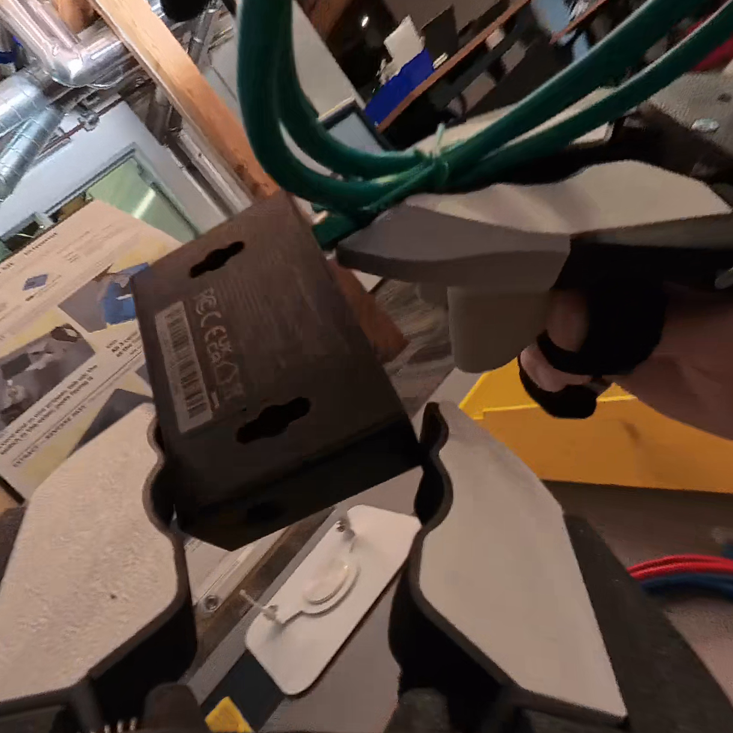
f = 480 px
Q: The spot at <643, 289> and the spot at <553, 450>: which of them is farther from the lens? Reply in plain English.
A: The spot at <553, 450>, I'd say.
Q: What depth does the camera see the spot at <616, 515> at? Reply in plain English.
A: The camera is 39.4 cm from the spot at <616, 515>.
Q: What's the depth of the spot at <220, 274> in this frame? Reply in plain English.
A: Somewhere near 12.9 cm.
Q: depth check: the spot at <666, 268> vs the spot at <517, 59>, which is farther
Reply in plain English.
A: I'd go with the spot at <517, 59>.
